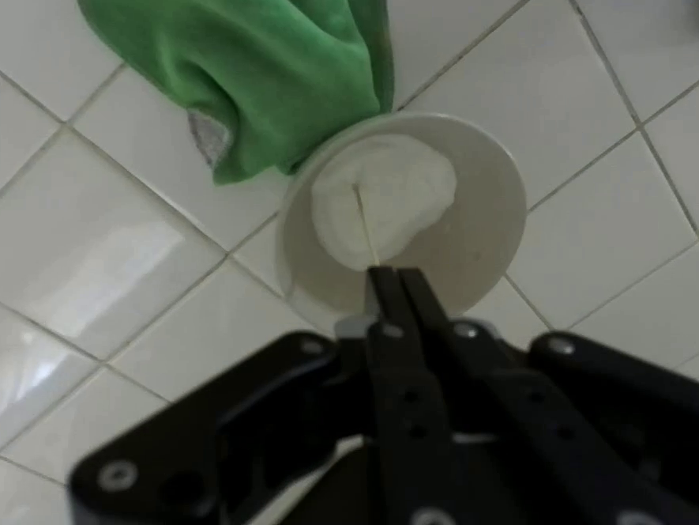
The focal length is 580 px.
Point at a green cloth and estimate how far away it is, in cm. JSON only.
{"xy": [250, 32], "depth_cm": 24.4}
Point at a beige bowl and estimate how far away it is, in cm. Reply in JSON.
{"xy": [461, 251], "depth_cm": 31.5}
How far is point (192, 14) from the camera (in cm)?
24.5
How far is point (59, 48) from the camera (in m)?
0.266
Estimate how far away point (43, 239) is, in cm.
31.8
